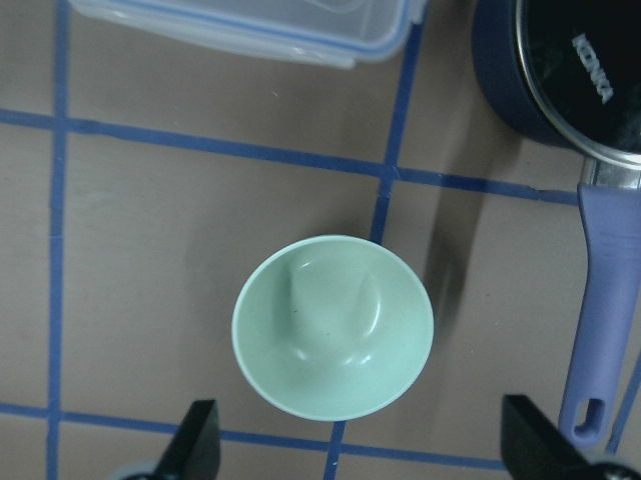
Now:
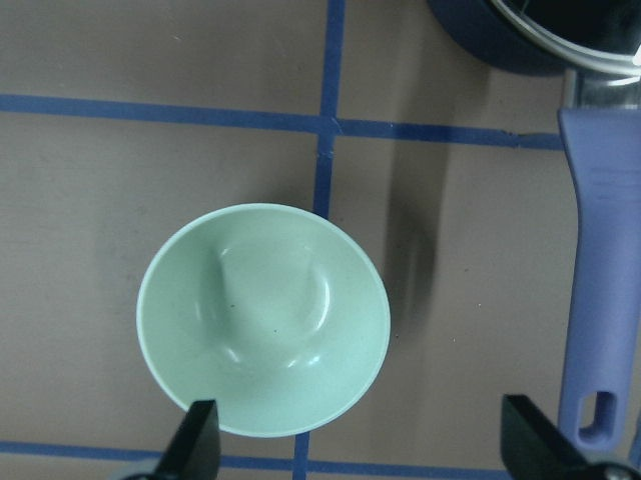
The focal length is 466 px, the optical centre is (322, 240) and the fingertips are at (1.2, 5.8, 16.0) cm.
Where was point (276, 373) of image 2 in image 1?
[328, 369]
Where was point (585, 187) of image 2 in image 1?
[595, 246]
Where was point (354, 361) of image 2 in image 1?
[396, 364]
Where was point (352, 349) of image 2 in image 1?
[395, 354]
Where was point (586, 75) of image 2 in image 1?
[602, 163]
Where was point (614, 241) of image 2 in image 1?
[613, 288]
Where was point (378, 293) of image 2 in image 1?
[424, 311]
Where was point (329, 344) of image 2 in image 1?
[374, 349]
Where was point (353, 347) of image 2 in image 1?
[396, 353]
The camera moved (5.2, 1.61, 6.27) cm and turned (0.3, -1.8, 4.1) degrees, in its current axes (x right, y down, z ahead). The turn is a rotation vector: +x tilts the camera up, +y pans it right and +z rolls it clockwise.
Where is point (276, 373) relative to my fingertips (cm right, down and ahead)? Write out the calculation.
In image 1: (328, 369)
Lens distortion: small
Without the rotation = (328, 369) rotated by (-0.3, 1.8, -4.1) degrees = (352, 371)
Disparity in x = 352 - 276 = 76 px
Pixels from centre = 352 - 322 = 30 px
Depth = (focal length × move right - pixels from centre × move ahead) / disparity = (466 × 5.2 - 30 × 6.27) / 76 = (2423.2 - 188.1) / 76 = 2235.1 / 76 = 29.4 cm
Right of the camera = (x - centre x) × depth / focal length = (276 - 322) × 29.4 / 466 = -2.9 cm
Down from the camera = (y - centre y) × depth / focal length = (373 - 240) × 29.4 / 466 = 8.4 cm
From the fingertips = (right, down, depth) - fingertips = (-2.9, 8.4, 29.4) - (1.2, 5.8, 16.0) = (-4.1, 2.6, 13.4) cm
Is that point where the fingertips would close? no
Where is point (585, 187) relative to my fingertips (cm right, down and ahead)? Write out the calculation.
In image 1: (595, 246)
Lens distortion: small
Without the rotation = (595, 246) rotated by (-0.3, 1.8, -4.1) degrees = (615, 228)
Disparity in y = 228 - 187 = 41 px
Pixels from centre = 228 - 240 = -12 px
Depth = (focal length × move down - pixels from centre × move ahead) / disparity = (466 × 1.61 - (-12) × 6.27) / 41 = (750.26 - (-75.24)) / 41 = 825.5 / 41 = 20.1 cm
Right of the camera = (x - centre x) × depth / focal length = (585 - 322) × 20.1 / 466 = 11.3 cm
Down from the camera = (y - centre y) × depth / focal length = (187 - 240) × 20.1 / 466 = -2.3 cm
From the fingertips = (right, down, depth) - fingertips = (11.3, -2.3, 20.1) - (1.2, 5.8, 16.0) = (10.1, -8.1, 4.1) cm
Is that point where the fingertips would close? no
